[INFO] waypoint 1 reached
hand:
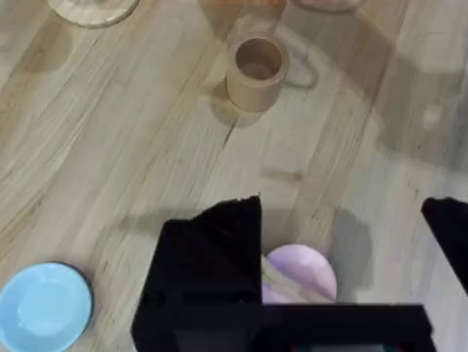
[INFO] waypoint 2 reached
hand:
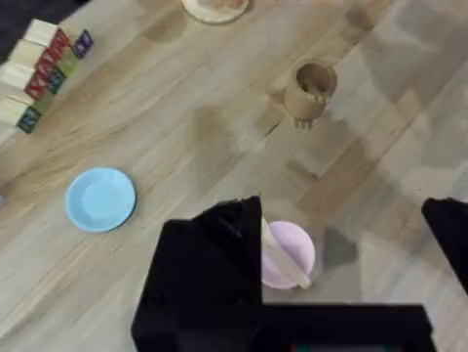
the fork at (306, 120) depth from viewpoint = 48 centimetres
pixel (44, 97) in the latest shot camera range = 46 centimetres
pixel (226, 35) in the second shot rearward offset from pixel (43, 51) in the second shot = 8 centimetres
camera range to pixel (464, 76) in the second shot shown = 50 centimetres
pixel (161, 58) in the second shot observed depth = 50 centimetres
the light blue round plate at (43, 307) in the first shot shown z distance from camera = 33 centimetres
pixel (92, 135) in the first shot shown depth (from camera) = 37 centimetres
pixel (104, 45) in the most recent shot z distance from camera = 50 centimetres
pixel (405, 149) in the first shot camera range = 38 centimetres
